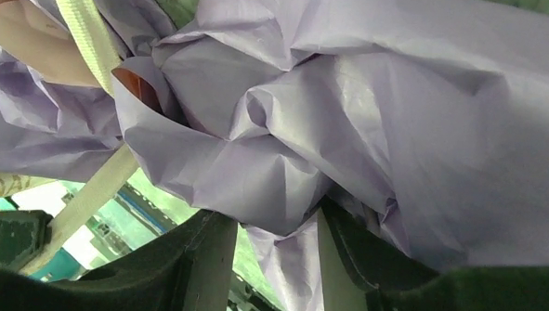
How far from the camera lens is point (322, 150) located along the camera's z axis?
95 mm

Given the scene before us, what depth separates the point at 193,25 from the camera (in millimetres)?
122

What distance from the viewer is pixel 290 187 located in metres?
0.108

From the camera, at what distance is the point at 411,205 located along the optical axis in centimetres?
8.8

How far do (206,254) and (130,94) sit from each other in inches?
2.15

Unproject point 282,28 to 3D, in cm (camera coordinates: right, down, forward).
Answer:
(0.2, -3.1, 9.8)

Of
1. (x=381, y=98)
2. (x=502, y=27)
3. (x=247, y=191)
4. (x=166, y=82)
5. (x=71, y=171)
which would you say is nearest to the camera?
(x=502, y=27)

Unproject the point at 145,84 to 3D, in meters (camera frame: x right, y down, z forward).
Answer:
(-0.039, -0.022, 0.124)

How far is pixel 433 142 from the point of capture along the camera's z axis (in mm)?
80

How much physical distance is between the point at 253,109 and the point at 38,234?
0.308ft

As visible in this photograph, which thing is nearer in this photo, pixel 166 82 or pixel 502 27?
pixel 502 27

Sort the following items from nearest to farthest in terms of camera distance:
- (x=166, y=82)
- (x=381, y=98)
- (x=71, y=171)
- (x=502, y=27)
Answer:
(x=502, y=27) < (x=381, y=98) < (x=166, y=82) < (x=71, y=171)

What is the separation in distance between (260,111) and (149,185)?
0.990ft

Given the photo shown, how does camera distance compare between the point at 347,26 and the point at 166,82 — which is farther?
the point at 166,82

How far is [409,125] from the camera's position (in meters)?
0.083

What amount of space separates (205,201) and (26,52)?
0.256 feet

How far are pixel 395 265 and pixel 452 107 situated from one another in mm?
32

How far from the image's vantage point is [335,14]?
0.081 metres

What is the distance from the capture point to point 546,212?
7.0 centimetres

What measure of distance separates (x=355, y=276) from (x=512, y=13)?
5.3 cm

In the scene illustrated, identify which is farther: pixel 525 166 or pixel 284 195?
pixel 284 195

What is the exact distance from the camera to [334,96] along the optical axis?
96 millimetres

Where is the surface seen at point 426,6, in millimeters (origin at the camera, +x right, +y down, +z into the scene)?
(28, -28, 73)
